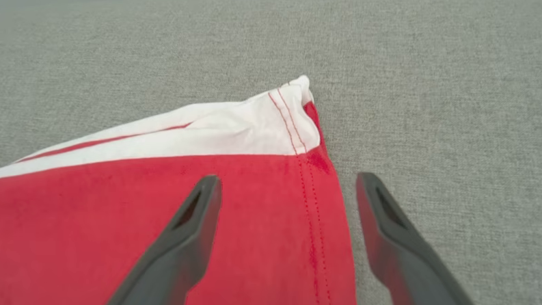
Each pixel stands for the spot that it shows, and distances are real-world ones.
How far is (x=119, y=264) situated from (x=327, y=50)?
0.568 feet

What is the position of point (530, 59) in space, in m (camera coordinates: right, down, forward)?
(0.154, -0.056, 0.196)

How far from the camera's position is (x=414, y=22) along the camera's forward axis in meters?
0.23

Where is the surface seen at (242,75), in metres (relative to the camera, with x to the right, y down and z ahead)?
(-0.019, -0.050, 0.220)

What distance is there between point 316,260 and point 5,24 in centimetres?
33.9

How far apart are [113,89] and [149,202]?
0.10 metres

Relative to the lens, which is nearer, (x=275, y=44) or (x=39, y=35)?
(x=275, y=44)

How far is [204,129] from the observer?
180 mm

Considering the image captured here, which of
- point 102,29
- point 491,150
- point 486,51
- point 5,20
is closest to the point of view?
point 491,150

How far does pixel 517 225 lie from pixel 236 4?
9.14 inches

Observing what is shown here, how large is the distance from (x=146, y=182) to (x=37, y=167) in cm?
6.8

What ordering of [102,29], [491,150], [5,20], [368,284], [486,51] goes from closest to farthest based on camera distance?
[368,284] → [491,150] → [486,51] → [102,29] → [5,20]

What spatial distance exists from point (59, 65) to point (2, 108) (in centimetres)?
4.9

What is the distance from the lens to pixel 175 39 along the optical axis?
0.823 feet

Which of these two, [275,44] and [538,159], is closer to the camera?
[538,159]

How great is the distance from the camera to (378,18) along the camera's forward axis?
23.2cm

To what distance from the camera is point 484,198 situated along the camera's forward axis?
16.1 cm

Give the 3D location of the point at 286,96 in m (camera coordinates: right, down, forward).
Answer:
(0.008, -0.030, 0.183)

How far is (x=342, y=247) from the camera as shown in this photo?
0.15m

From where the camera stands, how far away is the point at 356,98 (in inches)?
7.80

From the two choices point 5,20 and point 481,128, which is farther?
point 5,20

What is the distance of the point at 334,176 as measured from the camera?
17.0cm

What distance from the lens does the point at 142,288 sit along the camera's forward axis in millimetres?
69
